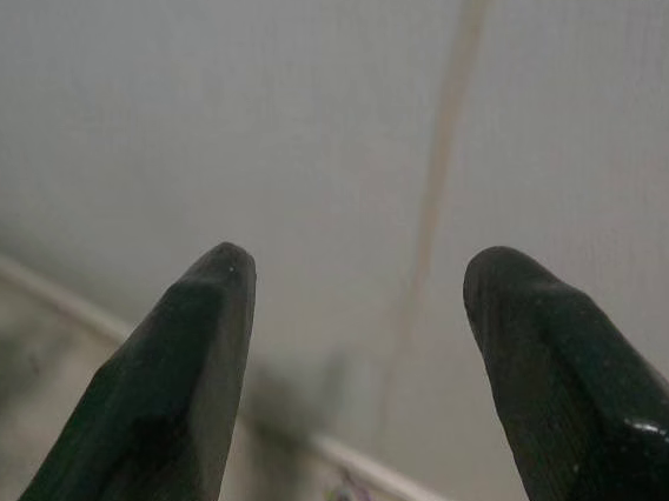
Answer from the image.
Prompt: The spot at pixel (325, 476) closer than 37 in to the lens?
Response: Yes.

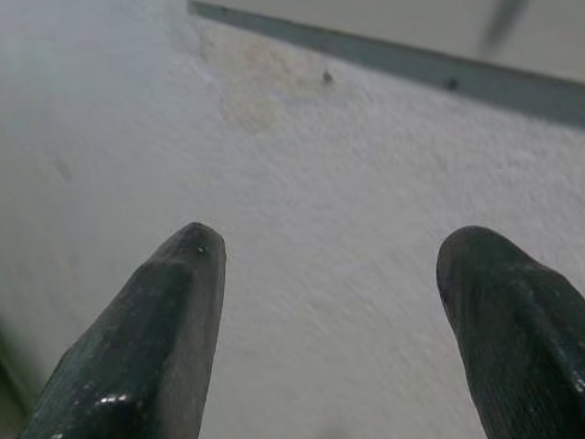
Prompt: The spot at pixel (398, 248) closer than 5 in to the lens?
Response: No.

